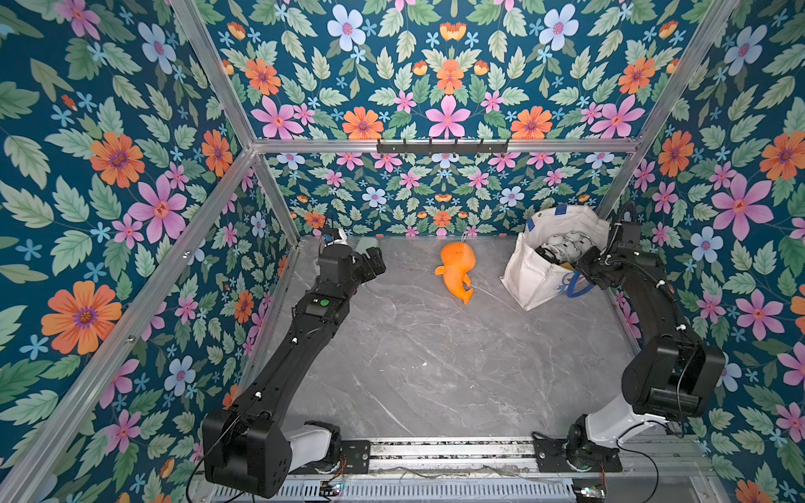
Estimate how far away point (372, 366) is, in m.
0.912
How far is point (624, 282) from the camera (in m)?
0.606
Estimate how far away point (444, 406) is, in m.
0.839
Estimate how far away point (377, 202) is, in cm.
114.4
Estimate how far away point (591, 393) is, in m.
0.856
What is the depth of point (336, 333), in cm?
58.8
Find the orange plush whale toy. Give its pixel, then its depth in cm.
(458, 258), 105.4 cm
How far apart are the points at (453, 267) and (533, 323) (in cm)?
32.0
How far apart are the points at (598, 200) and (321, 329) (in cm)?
107.2
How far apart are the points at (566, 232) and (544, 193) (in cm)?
16.2
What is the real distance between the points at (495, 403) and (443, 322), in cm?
28.4
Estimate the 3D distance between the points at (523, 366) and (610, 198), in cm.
67.4
